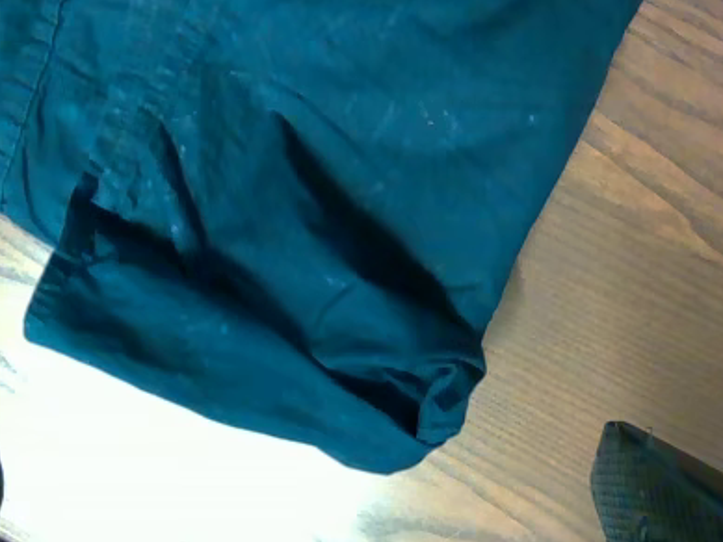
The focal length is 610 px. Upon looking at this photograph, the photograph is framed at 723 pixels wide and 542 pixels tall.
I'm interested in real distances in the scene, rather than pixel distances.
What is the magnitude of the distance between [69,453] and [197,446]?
3.49 inches

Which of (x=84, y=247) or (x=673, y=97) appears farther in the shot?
(x=84, y=247)

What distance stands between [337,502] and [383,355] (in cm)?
11.0

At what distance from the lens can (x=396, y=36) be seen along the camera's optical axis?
284 millimetres

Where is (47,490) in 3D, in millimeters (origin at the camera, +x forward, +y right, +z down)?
(380, -208, 146)

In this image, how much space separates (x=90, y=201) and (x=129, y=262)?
0.041 meters

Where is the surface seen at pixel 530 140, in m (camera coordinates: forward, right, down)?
(0.292, 0.078, -0.062)

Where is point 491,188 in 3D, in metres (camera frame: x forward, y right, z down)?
(0.300, 0.062, -0.040)

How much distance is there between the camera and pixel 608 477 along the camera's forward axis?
96mm

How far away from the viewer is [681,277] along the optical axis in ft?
1.021

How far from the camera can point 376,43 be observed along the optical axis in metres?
0.285

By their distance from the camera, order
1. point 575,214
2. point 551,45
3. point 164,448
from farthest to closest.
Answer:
point 164,448
point 575,214
point 551,45

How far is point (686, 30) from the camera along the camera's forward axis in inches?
10.95

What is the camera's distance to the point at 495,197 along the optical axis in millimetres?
302

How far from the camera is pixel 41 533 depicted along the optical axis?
392 mm

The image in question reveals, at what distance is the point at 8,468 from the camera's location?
0.378m

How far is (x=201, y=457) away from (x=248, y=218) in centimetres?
15.5

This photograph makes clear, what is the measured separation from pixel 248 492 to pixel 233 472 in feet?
0.053

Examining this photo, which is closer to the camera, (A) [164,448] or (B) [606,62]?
(B) [606,62]

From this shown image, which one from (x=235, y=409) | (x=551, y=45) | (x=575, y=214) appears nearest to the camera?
(x=551, y=45)

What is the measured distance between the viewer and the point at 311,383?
32.5 centimetres

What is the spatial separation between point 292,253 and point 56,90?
0.502 ft
